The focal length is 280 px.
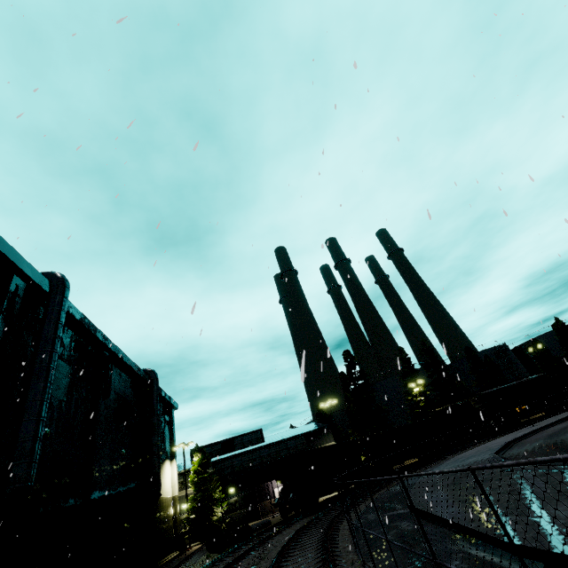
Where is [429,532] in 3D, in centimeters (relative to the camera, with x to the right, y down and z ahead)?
(488, 829, 949)

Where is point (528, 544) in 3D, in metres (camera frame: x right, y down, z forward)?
(5.17, 5.50, 6.00)

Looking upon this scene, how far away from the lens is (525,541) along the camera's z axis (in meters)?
6.15

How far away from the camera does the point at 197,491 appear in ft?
107

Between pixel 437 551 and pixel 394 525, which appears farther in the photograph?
pixel 394 525

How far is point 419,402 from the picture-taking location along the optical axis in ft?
150

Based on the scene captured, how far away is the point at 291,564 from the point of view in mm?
10555

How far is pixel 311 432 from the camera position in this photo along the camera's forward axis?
41.2m

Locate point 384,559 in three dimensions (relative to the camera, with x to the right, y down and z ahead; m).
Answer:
(2.98, 8.16, 8.41)

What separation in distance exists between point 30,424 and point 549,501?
62.2ft

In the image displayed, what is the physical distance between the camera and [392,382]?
5372cm

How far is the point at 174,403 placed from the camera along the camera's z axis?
127 ft

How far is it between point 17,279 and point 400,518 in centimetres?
2218

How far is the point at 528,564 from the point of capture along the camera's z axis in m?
6.34

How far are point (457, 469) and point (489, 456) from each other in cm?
2390

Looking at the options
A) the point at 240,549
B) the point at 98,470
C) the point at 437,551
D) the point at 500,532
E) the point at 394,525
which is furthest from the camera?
the point at 98,470

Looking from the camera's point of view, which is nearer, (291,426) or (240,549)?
(240,549)

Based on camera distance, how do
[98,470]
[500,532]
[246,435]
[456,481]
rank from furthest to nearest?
[246,435]
[98,470]
[456,481]
[500,532]

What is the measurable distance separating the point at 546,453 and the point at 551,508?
511 inches

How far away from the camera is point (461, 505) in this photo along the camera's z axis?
34.8 ft

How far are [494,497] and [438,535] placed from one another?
9.29 ft

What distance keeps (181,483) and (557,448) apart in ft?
130
